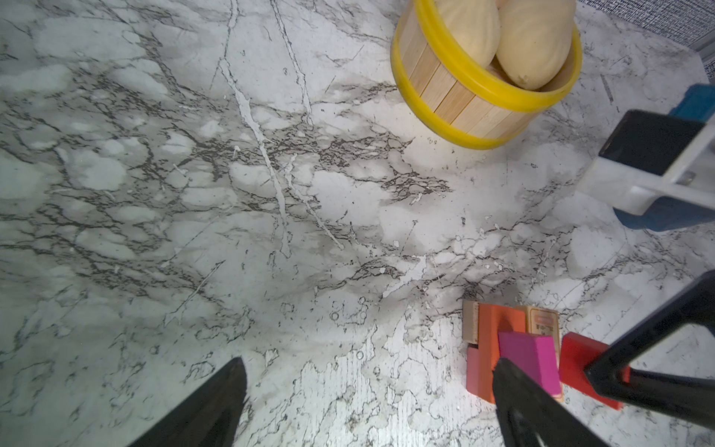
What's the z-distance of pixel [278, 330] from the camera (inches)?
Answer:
6.5 in or so.
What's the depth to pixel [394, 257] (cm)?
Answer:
It's roughly 20.0 cm from the lens.
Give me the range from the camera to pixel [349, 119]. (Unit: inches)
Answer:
Depth: 8.6 in.
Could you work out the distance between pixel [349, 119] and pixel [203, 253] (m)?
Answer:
Around 0.150 m.
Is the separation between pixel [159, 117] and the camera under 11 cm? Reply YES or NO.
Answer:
NO
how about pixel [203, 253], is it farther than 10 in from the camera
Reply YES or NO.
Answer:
NO
